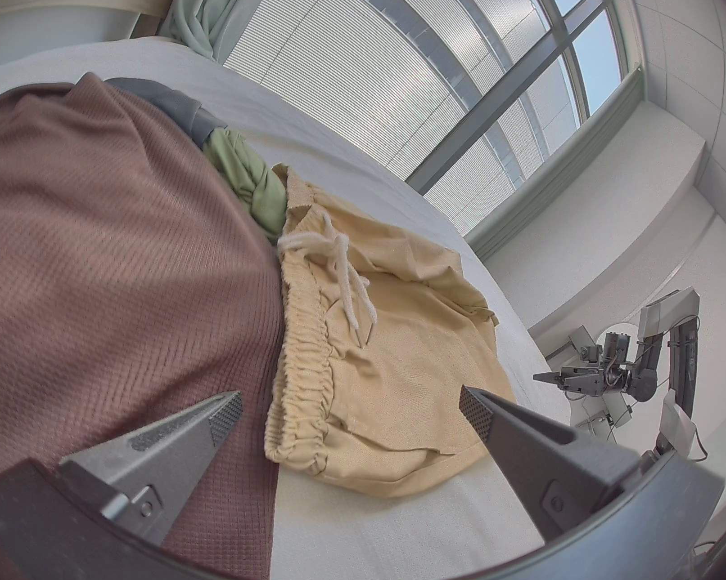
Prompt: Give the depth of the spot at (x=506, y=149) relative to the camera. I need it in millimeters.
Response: 1356 millimeters

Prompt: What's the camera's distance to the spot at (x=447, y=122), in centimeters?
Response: 119.6 centimeters

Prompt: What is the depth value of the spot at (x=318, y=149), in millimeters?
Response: 483 millimeters

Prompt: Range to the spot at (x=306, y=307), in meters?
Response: 0.138 meters

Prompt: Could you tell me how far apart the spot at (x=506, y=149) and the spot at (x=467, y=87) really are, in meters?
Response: 0.558 meters

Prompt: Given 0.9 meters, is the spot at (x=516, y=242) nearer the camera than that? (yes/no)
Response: no

